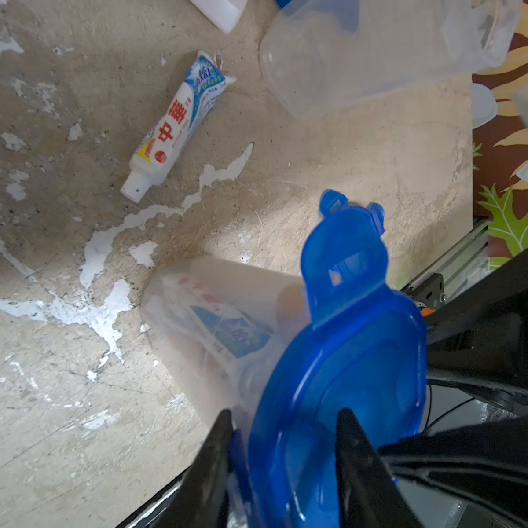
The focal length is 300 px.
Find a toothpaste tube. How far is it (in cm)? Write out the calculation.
Position in the image: (206, 83)
Opposite edges: (131, 199), (216, 67)
Apparent span = √((216 - 131)² + (199 - 67)²) = 157 px
Physical span ≈ 9.1 cm
Depth = focal length · physical span / apparent span = 300 · 9.1 / 157 = 17.4 cm
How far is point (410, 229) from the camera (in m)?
0.382
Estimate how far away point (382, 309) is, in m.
0.092
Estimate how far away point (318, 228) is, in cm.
7.8
